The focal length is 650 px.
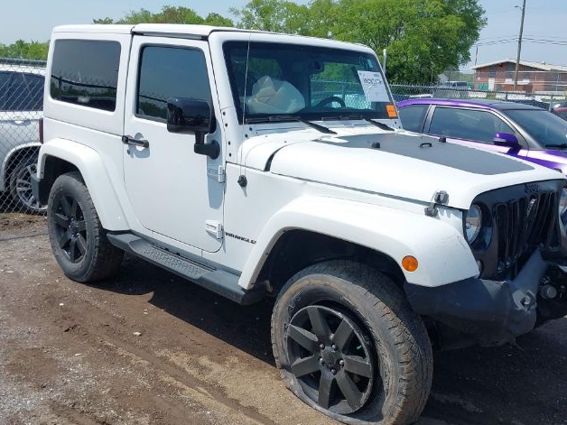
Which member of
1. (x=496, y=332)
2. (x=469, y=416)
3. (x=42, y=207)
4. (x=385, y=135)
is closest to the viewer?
(x=496, y=332)

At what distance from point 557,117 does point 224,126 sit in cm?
561

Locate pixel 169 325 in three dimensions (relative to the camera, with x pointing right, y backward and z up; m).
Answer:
(-0.86, -4.89, -0.85)

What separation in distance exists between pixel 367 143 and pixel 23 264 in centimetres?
377

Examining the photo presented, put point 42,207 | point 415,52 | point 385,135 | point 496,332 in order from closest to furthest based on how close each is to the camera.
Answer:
point 496,332 < point 385,135 < point 42,207 < point 415,52

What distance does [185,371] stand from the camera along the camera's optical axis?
13.6 ft

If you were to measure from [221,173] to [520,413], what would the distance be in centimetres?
230

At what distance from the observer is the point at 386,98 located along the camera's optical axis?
511cm

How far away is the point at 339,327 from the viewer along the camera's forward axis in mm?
3440

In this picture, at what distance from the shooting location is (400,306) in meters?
3.27

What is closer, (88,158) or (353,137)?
(353,137)

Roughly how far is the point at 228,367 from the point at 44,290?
214cm

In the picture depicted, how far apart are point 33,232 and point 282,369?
14.7ft

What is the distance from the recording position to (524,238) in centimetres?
363

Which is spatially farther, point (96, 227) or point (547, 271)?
point (96, 227)

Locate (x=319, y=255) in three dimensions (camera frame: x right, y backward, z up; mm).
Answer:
(215, -3888, -261)

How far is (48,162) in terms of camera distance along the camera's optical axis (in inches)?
228

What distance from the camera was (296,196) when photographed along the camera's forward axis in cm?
368

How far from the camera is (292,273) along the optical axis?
406cm

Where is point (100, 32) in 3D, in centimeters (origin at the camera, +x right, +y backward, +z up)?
(-143, -513, 142)

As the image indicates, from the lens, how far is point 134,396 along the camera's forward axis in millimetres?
3803

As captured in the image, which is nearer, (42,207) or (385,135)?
(385,135)

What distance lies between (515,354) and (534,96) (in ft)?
58.9
